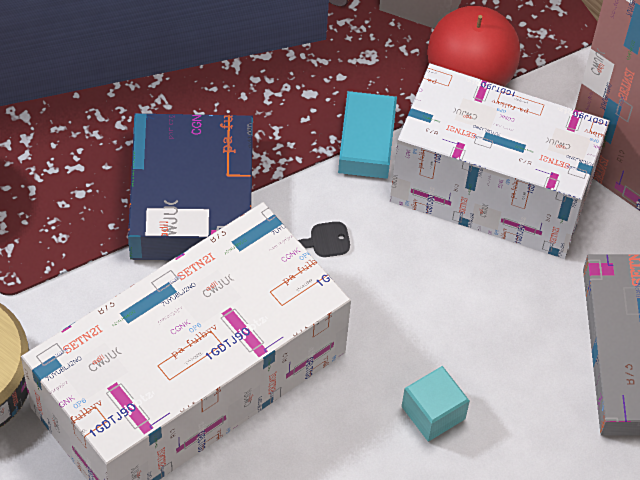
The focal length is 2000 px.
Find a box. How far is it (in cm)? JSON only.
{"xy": [496, 160], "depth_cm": 120.0}
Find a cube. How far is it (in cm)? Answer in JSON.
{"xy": [435, 403], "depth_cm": 116.5}
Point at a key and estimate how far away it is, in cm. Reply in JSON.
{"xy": [328, 239], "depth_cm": 124.7}
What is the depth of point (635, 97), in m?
1.191
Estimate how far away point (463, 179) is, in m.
1.216
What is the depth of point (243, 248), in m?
1.168
